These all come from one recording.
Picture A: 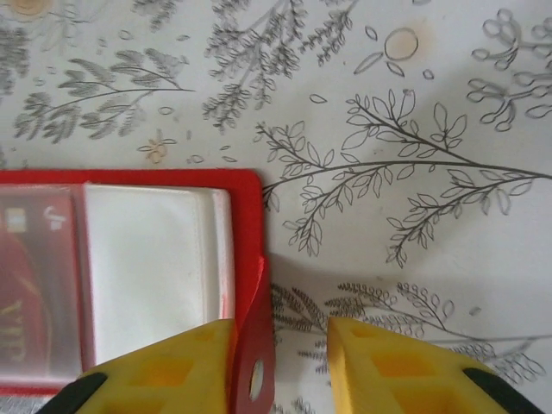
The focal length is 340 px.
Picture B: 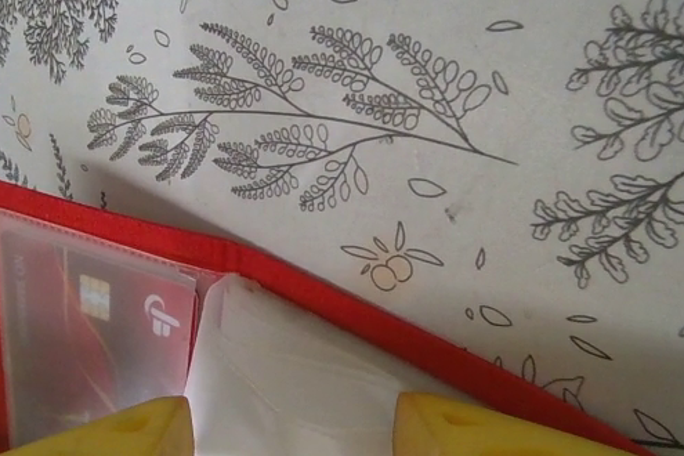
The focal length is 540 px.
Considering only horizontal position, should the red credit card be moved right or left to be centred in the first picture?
right
